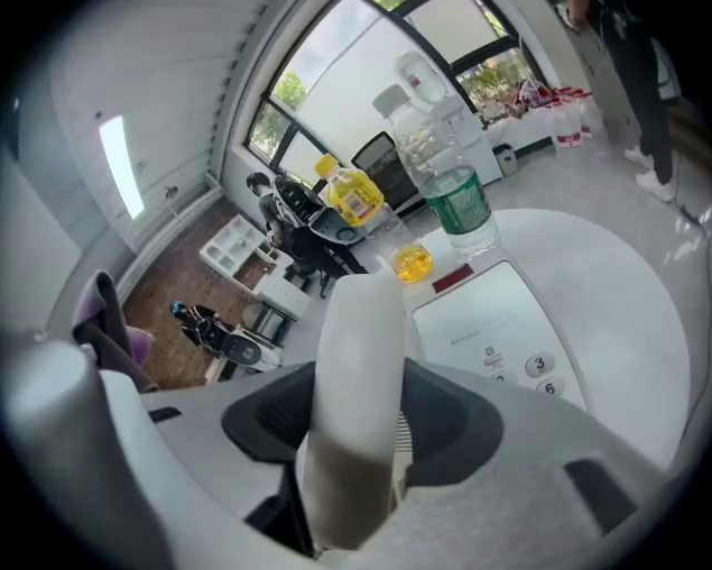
Of the surface at 387,136 and the surface at 248,321, the one in front from the camera's view is the surface at 387,136.
Comparing the surface at 489,321 and the surface at 246,370, the smaller distance from the camera belongs to the surface at 489,321.
Relative to the camera, the surface at 233,284 sits at a depth of 2.7 metres.
The depth of the surface at 264,240 is 3.0 metres.
The distance from the camera to the surface at 204,245 is 2.4 metres.
